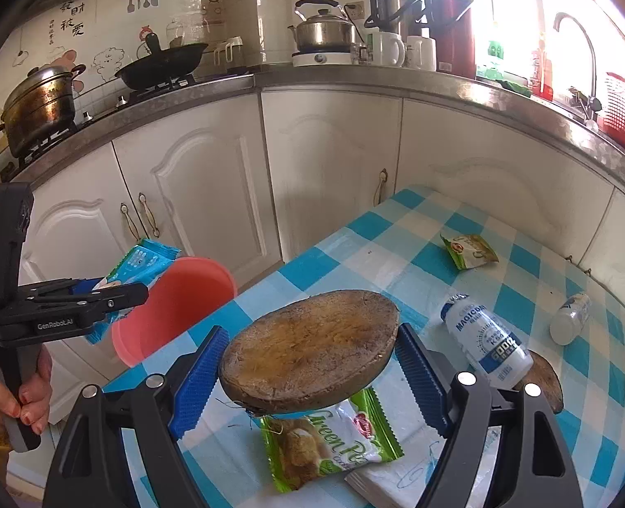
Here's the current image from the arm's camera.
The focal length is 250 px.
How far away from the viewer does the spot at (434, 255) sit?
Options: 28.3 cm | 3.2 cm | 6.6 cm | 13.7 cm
28.3 cm

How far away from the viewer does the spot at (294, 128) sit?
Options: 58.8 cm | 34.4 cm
58.8 cm

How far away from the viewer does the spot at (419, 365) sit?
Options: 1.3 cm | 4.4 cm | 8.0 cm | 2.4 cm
8.0 cm

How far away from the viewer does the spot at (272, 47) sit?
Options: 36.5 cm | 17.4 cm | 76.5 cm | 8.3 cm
76.5 cm

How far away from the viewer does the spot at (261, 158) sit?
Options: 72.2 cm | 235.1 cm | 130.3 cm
72.2 cm

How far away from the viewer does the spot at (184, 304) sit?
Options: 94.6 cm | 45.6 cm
45.6 cm

